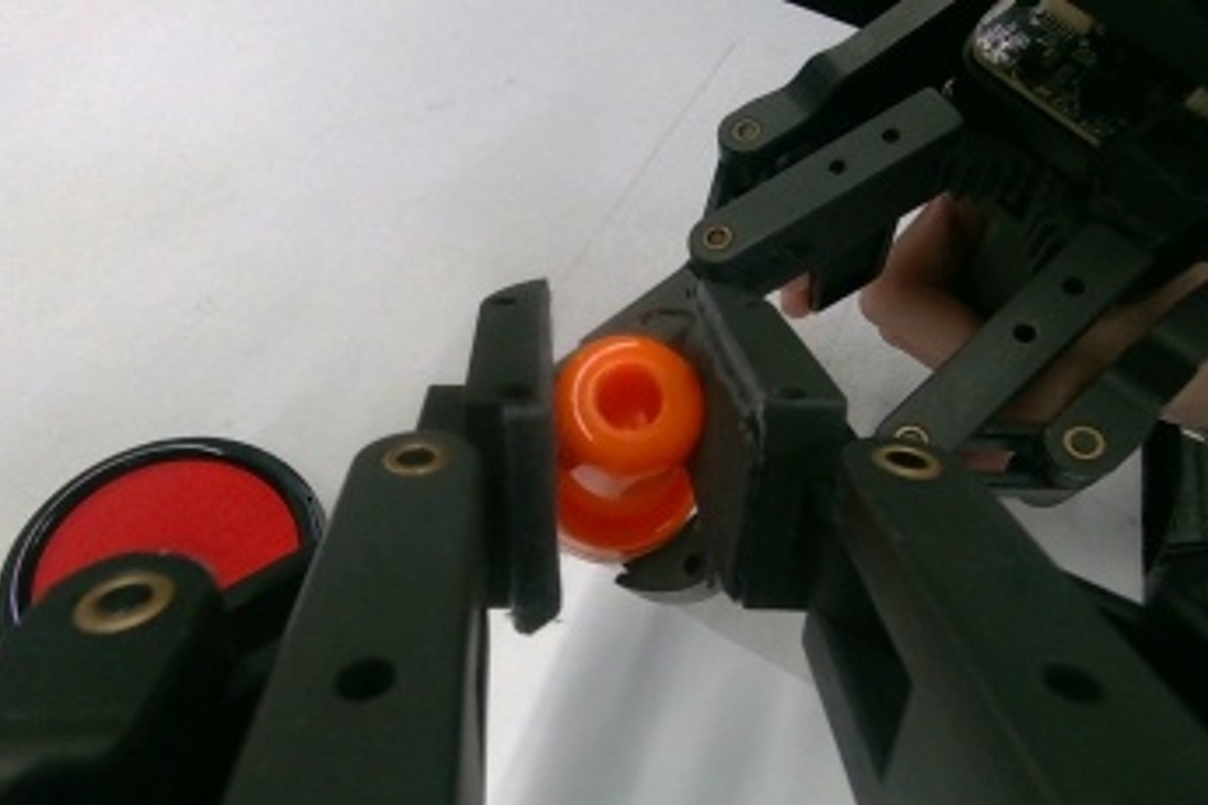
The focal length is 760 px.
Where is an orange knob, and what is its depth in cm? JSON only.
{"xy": [632, 411], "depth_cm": 10.5}
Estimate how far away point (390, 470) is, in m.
0.074
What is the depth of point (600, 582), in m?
0.197
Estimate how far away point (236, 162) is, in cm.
26.5
